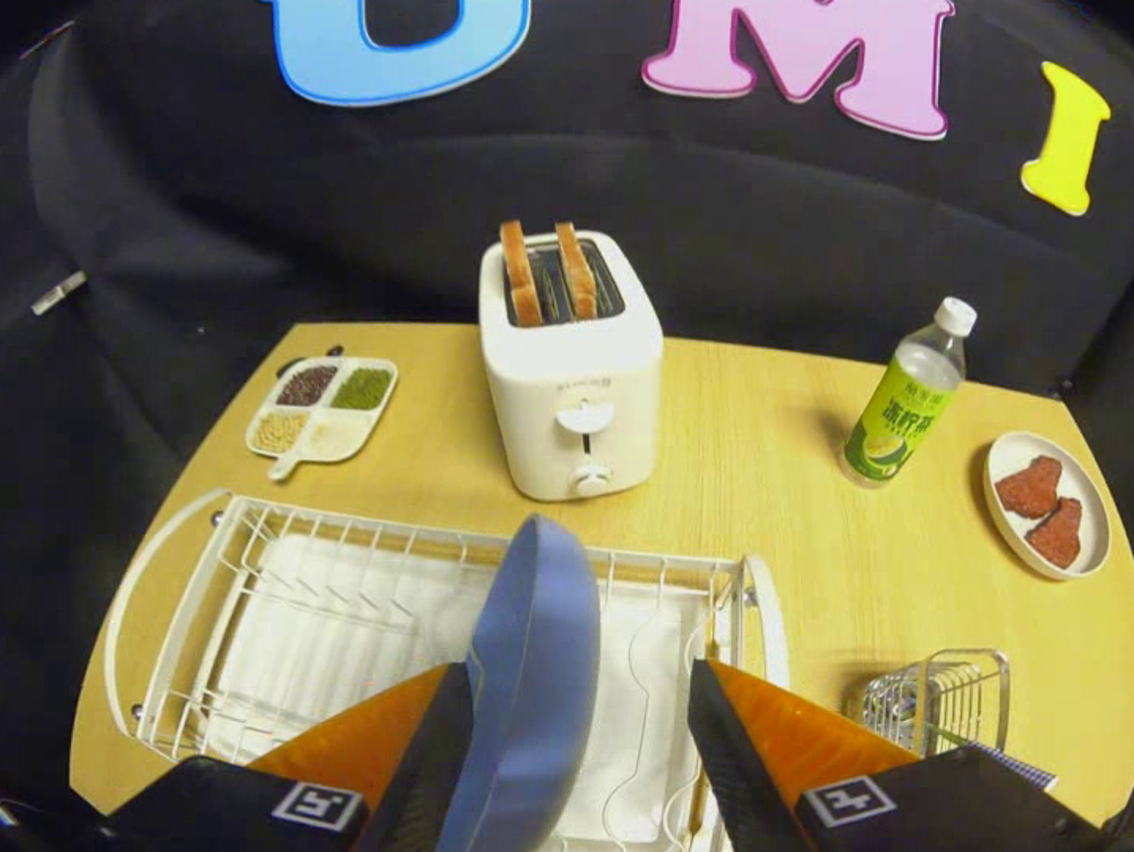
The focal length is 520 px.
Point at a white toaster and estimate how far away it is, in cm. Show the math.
Location: (570, 369)
Edges: (486, 374), (661, 355)
Size in the image = √((661 − 486)² + (374 − 355)²) = 176 px
True size ≈ 10.9 cm
Depth = focal length × true size / size in the image = 520 × 10.9 / 176 = 32.2 cm
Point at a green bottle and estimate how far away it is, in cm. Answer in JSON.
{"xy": [929, 364], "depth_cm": 32.2}
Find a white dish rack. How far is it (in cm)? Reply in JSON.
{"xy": [326, 606], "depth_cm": 33.2}
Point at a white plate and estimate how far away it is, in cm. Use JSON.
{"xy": [1013, 448], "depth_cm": 42.6}
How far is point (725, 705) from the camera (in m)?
0.114
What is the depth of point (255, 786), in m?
0.061
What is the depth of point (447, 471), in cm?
42.7
